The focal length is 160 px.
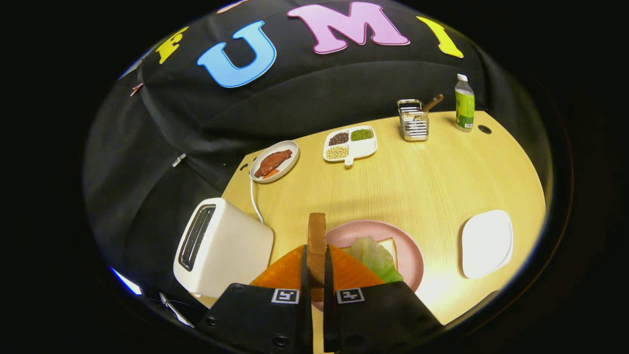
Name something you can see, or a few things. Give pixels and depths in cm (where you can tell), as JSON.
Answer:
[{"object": "white tray", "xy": [486, 243]}, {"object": "light wooden table", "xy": [417, 182], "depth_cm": 29.7}, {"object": "wire rack", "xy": [413, 120]}, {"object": "leafy greens", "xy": [373, 255]}, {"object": "pink plate", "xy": [410, 246], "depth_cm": 20.3}, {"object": "toaster", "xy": [223, 248], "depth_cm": 20.2}]

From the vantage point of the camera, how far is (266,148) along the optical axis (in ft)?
2.32

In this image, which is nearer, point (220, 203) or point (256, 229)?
point (220, 203)

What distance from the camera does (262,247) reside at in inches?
11.07

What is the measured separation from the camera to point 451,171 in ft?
0.89

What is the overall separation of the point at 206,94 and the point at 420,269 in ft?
3.08

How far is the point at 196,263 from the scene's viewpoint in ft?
0.51

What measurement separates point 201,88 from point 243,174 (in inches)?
20.60

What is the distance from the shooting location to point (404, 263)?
19.2 centimetres

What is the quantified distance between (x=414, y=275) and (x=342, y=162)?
35.9cm

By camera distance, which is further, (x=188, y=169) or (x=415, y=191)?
(x=188, y=169)

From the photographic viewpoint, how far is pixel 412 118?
33.1cm

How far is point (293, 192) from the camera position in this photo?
0.43 m

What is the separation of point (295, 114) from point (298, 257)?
23.95 inches

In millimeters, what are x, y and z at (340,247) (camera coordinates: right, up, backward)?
(37, -126, -258)

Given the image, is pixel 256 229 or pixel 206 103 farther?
pixel 206 103

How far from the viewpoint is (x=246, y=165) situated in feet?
2.25

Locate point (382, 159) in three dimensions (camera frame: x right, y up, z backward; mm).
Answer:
(162, 71, -388)
